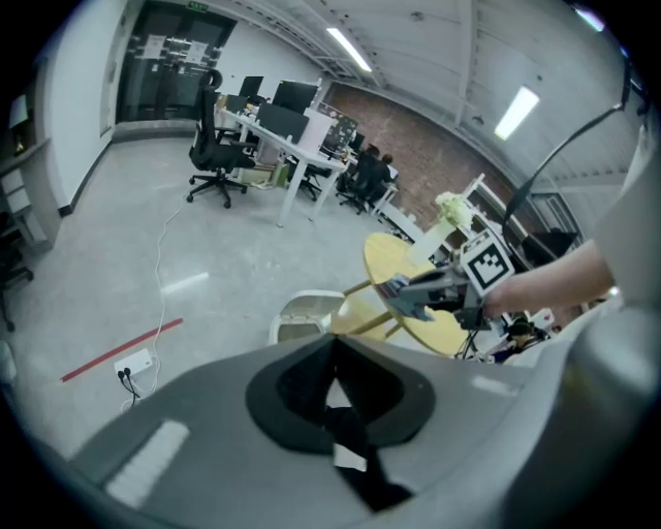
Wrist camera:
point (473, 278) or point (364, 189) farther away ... Point (364, 189).
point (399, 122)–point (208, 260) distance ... 4.52 m.
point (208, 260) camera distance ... 0.92 m.
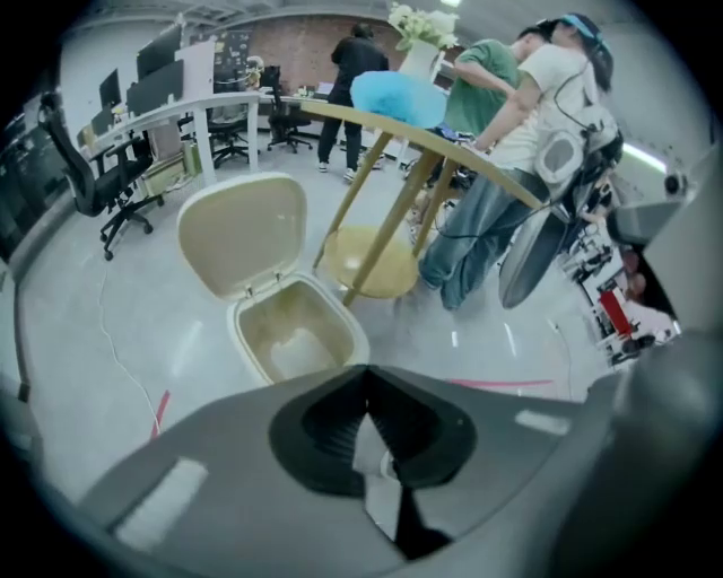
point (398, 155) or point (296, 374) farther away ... Point (398, 155).
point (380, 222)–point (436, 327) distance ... 0.91 m.
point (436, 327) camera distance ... 0.85 m.
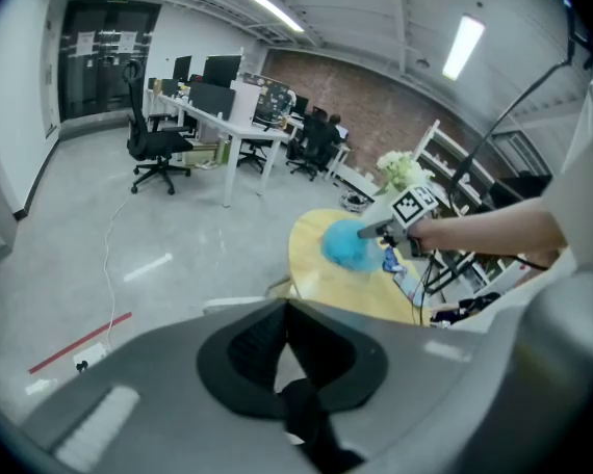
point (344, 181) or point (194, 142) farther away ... Point (344, 181).
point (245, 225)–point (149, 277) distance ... 0.87 m.
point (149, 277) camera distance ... 0.74 m.
